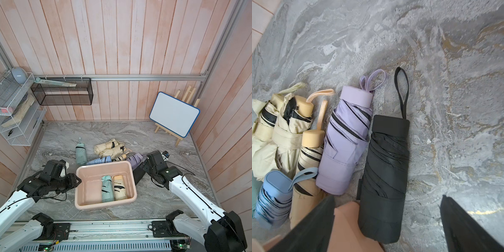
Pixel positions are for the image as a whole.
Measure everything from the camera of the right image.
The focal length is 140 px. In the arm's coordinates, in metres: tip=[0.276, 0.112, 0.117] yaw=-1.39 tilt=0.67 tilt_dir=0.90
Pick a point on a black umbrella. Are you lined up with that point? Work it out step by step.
Black umbrella: pixel (385, 174)
Where the gripper would land if it went straight down: (427, 165)
Offset right in the picture ≈ -0.048 m
Offset up in the picture ≈ -0.010 m
Picture right, in the arm's axes = (cos(yaw), sin(yaw)) = (cos(-1.39), sin(-1.39)) = (0.180, -0.984)
Picture up, in the arm's axes = (-sin(yaw), cos(yaw)) = (0.984, 0.180)
Move = offset right · picture right + offset up · picture up = -0.048 · (0.180, -0.984) + (-0.010) · (0.984, 0.180) = (-0.018, 0.045) m
Goal = tip + move = (0.276, 0.112) + (-0.018, 0.045) = (0.258, 0.157) m
Distance to move = √((-0.018)² + 0.045²) = 0.048 m
Lined up (within 0.02 m)? 0.048 ≥ 0.02, so no
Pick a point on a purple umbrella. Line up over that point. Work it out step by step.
Purple umbrella: pixel (346, 142)
Where the gripper would land if it went straight down: (427, 165)
Offset right in the picture ≈ -0.117 m
Offset up in the picture ≈ 0.027 m
Picture right, in the arm's axes = (cos(yaw), sin(yaw)) = (cos(-1.39), sin(-1.39)) = (0.180, -0.984)
Picture up, in the arm's axes = (-sin(yaw), cos(yaw)) = (0.984, 0.180)
Move = offset right · picture right + offset up · picture up = -0.117 · (0.180, -0.984) + 0.027 · (0.984, 0.180) = (0.006, 0.120) m
Goal = tip + move = (0.276, 0.112) + (0.006, 0.120) = (0.282, 0.232) m
Distance to move = √(0.006² + 0.120²) = 0.120 m
Lined up before moving (within 0.02 m)? 0.120 ≥ 0.02, so no
